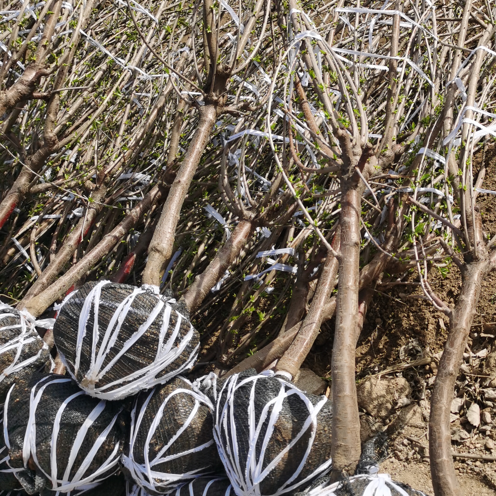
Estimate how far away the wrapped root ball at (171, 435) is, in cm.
160.3
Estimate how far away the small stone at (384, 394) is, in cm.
199.3
